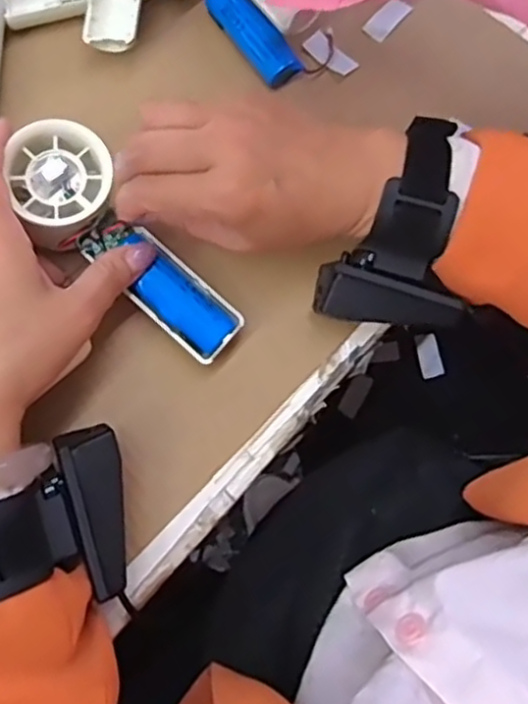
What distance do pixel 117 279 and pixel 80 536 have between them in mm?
116

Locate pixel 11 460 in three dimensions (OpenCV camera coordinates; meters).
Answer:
(-0.108, 0.045, 0.290)

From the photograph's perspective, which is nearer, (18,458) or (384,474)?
(18,458)

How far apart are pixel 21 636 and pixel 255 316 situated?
188mm

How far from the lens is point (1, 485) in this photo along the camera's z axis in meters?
0.277

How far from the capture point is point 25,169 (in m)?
0.331

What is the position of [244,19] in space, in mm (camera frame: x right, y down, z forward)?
(-11, -203, 395)

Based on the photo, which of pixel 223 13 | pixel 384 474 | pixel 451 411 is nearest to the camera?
pixel 223 13

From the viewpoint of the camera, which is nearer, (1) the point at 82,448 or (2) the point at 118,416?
(1) the point at 82,448

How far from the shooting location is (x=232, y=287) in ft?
1.233

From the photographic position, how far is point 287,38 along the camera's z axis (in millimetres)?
404

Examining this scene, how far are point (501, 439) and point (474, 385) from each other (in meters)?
0.042

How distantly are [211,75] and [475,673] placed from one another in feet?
1.059

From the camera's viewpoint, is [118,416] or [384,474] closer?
[118,416]

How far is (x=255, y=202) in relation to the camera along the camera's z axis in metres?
0.306

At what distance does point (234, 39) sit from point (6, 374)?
0.830ft

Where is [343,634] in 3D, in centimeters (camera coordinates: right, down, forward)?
(3.7, 13.8, 38.0)

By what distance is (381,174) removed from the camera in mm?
328

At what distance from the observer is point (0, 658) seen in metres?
0.261

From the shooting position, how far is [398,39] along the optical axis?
42.3 centimetres

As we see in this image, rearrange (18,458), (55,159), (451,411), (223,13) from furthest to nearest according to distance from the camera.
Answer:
(451,411), (223,13), (55,159), (18,458)

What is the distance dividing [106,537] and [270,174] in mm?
178

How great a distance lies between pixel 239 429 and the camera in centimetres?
37.1
